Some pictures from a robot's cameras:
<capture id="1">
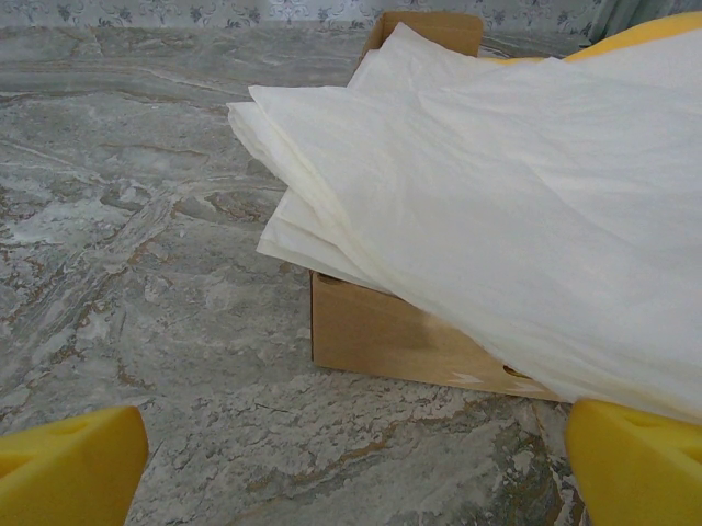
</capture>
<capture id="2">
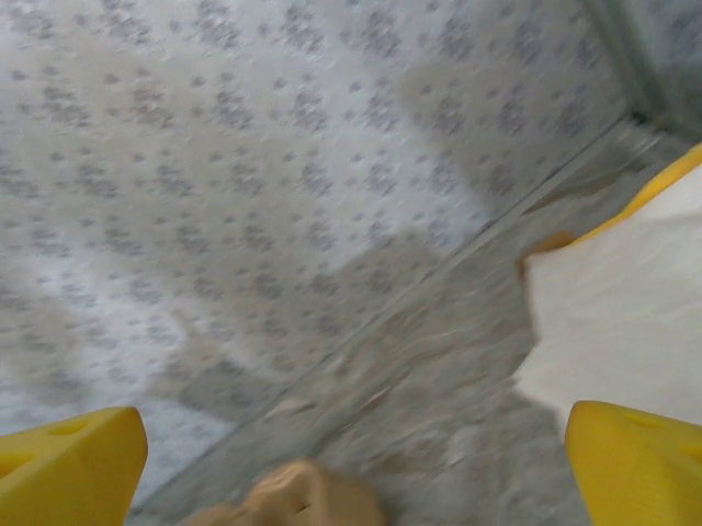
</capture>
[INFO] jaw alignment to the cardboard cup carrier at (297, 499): Left 0.057 meters; down 0.341 meters.
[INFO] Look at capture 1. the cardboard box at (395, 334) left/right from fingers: Right 0.013 meters.
